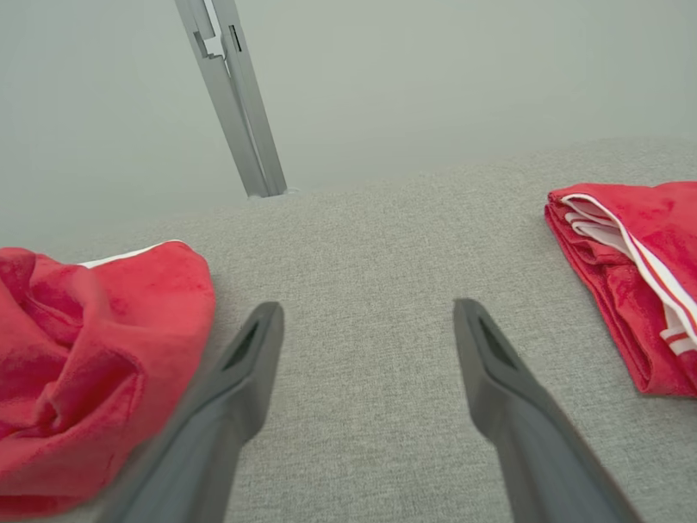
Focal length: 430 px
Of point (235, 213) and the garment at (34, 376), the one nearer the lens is the garment at (34, 376).
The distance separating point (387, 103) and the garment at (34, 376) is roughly 62.0 cm.
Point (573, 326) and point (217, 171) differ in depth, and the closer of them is point (573, 326).
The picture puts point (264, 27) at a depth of 62.7 cm.
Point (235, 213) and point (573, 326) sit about 32.7 cm from each other.
